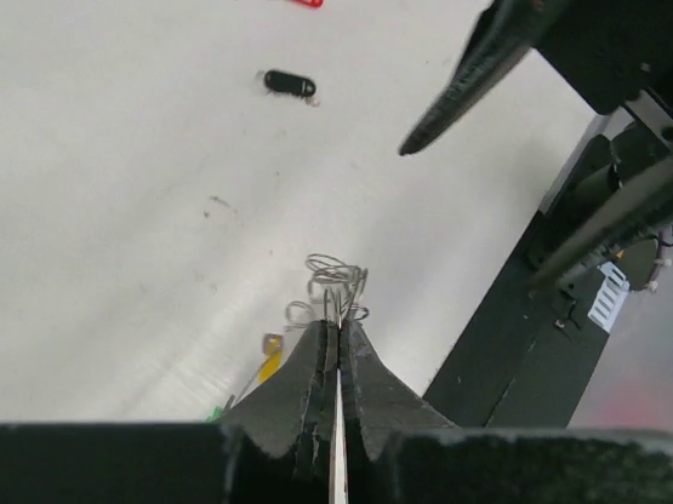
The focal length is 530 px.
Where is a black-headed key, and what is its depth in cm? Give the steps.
Position in the image: (290, 85)
Endpoints: (263, 78), (315, 89)
Size in the image = sqrt((315 - 263)^2 + (89 - 78)^2) = 53 px
Physical size: about 4.7 cm
Distance from the camera = focal length * physical size / size in the image = 530 * 4.7 / 53 = 47.0 cm
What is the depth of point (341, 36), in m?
0.506
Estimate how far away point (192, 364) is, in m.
0.382
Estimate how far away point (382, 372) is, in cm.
10.3
